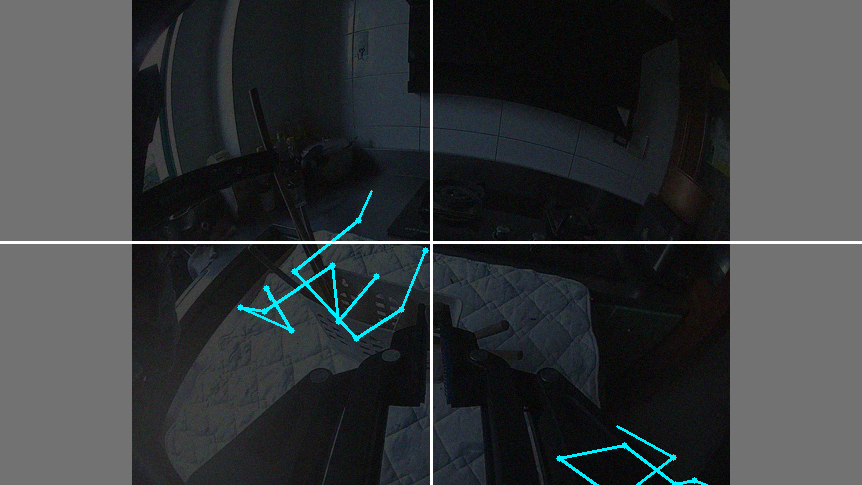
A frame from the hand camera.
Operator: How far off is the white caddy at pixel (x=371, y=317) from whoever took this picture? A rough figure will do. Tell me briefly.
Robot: Maybe 307 millimeters.
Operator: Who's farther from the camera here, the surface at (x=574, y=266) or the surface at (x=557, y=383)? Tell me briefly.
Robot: The surface at (x=574, y=266) is further away.
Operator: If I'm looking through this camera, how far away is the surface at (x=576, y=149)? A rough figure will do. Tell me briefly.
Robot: Somewhere near 723 millimeters.
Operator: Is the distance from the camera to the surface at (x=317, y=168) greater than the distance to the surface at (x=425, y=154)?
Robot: no
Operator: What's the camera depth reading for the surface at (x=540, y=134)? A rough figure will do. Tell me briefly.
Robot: The surface at (x=540, y=134) sits about 742 millimeters away.
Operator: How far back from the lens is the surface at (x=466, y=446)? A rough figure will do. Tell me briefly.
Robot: The camera is 229 millimeters from the surface at (x=466, y=446).
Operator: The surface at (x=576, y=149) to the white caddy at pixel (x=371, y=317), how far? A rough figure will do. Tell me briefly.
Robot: Roughly 943 millimeters.
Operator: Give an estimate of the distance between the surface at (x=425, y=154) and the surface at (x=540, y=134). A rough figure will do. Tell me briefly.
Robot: roughly 483 millimeters
